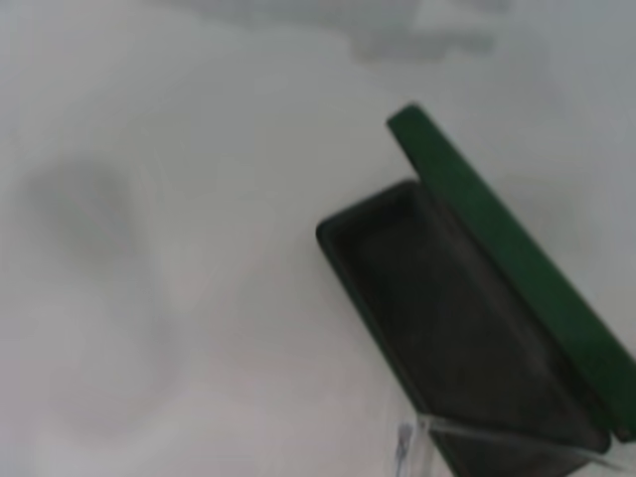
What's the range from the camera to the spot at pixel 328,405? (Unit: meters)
About 0.289 meters

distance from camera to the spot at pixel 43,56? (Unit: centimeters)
About 42.4 centimeters

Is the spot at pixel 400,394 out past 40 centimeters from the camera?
Nope

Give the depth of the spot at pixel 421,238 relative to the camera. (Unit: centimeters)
About 30.6 centimeters

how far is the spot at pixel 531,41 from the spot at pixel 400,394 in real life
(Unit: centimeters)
About 23.5 centimeters

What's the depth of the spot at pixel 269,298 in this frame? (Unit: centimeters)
About 31.9 centimeters

